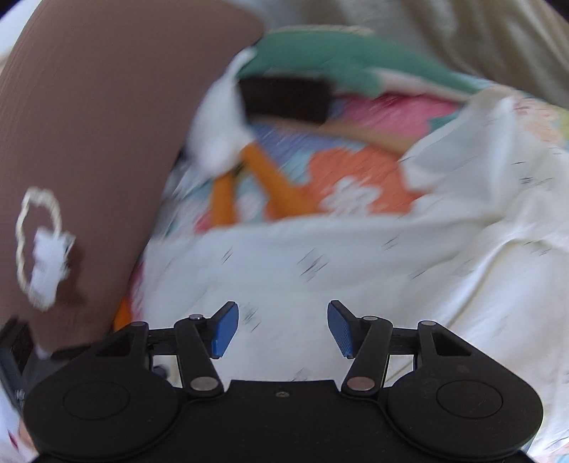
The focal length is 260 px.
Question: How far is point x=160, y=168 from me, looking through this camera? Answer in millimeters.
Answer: 315 millimeters

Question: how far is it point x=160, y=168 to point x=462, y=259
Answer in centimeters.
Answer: 35.0 centimeters

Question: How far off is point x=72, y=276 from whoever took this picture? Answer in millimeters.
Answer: 258 millimeters

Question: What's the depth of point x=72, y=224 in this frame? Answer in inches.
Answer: 9.6 inches

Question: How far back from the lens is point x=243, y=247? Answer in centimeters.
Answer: 25.7 centimeters

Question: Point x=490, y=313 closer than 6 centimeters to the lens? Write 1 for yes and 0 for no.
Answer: 0

